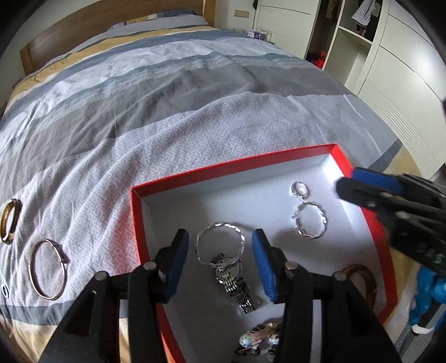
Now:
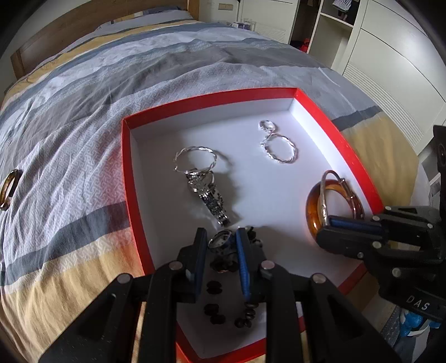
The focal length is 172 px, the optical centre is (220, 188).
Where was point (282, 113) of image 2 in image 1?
[315, 169]
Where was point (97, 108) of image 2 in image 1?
[101, 142]
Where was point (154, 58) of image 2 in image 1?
[168, 75]
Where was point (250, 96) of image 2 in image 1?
[286, 157]
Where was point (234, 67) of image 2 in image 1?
[262, 99]
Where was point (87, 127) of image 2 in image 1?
[89, 168]
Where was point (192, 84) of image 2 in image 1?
[214, 122]
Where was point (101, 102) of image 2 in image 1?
[105, 133]
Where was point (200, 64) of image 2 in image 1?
[221, 90]
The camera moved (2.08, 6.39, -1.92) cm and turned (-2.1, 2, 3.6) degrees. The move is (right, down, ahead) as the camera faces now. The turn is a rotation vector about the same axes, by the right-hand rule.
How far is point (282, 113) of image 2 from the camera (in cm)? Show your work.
Same point in image 1: (315, 169)
Lens distortion: too large to triangulate
Estimated depth ≈ 20.2 cm
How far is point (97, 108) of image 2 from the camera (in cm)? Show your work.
Same point in image 1: (101, 142)
Lens distortion: too large to triangulate
Estimated depth ≈ 19.0 cm
